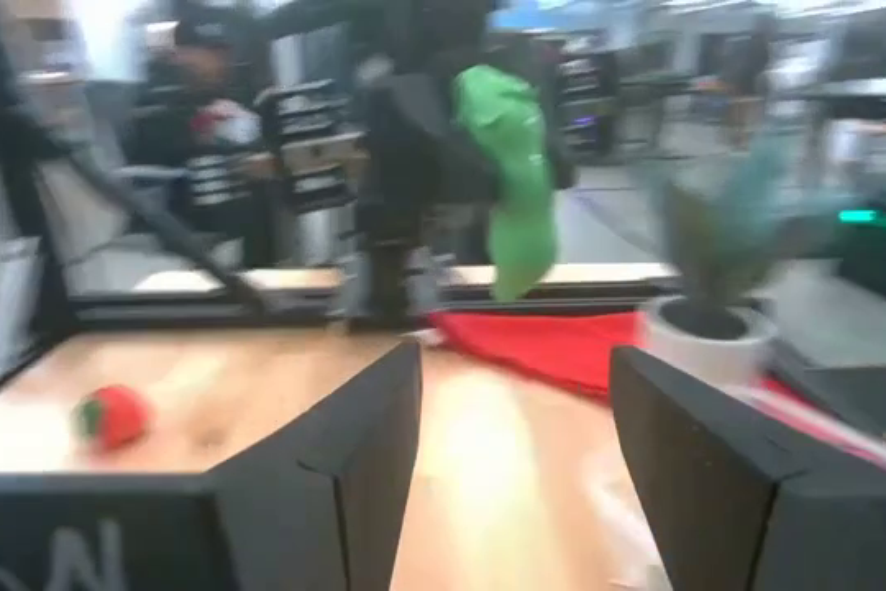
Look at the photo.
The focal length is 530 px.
Q1. Could you tell me how far to the left or right the red cloth seen at (x=553, y=348) is from the fingers? Roughly is fine.
A1. right by 8 cm

Q2. How far is the plant seen at (x=709, y=329) from the end of the gripper fingers? Roughly is fine.
A2. around 39 cm

Q3. What forward advance puts the fingertips level with the red cloth seen at (x=553, y=348)? Roughly is fine.
A3. around 39 cm

